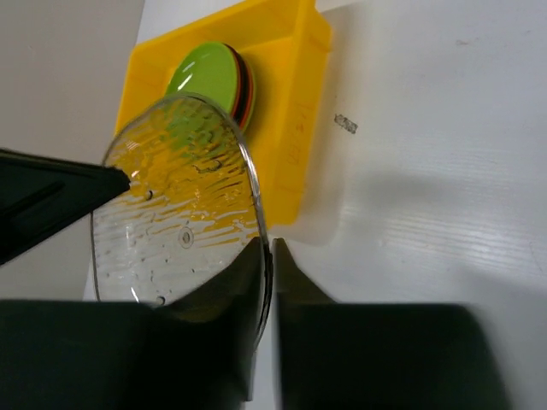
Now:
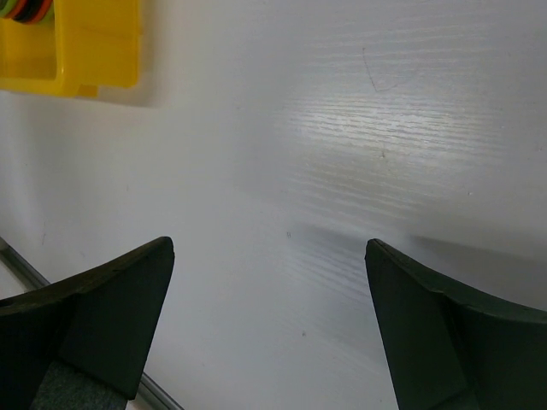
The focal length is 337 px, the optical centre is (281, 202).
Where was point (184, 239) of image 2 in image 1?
hidden
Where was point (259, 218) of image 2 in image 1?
hidden
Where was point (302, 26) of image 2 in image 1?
[473, 216]
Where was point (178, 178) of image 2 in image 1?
hidden
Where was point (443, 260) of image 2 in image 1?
out of view
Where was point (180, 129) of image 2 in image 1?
[339, 267]
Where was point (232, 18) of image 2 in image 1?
[403, 196]
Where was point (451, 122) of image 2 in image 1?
out of view
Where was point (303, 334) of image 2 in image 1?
out of view
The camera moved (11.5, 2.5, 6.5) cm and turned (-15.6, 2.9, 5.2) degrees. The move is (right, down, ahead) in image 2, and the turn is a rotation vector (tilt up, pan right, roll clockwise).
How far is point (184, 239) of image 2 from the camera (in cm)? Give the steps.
Same point in image 1: hidden, so can't triangulate
Depth ≈ 26.4 cm
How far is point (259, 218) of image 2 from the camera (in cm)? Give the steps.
Same point in image 1: hidden, so can't triangulate
Depth ≈ 21.3 cm
